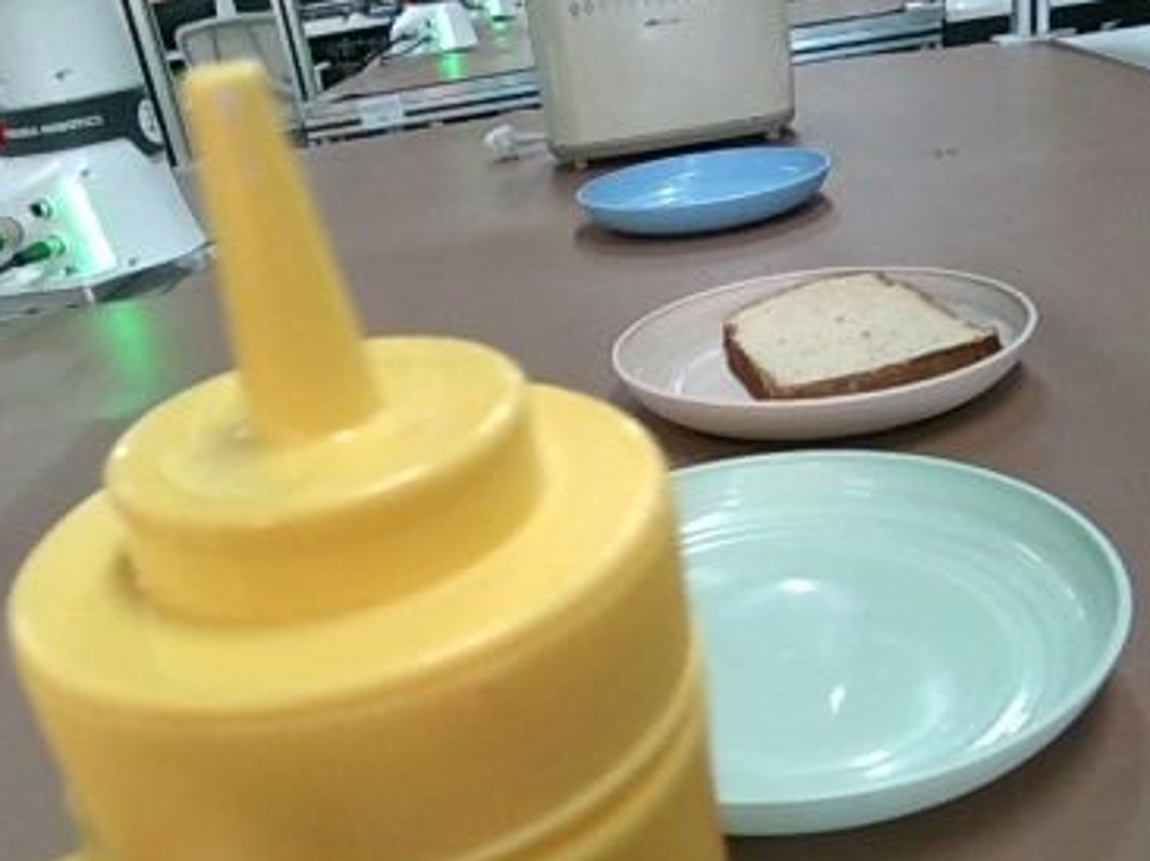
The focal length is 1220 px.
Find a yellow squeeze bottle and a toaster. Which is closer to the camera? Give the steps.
Yellow squeeze bottle: pixel (356, 639), depth ≈ 9.1 cm
Toaster: pixel (664, 48), depth ≈ 114.2 cm
Depths: 9.1 < 114.2
Answer: yellow squeeze bottle
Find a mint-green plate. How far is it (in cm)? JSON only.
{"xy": [909, 614], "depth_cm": 37.6}
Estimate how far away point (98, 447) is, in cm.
65.6
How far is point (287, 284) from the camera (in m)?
0.098
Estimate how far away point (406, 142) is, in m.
1.563
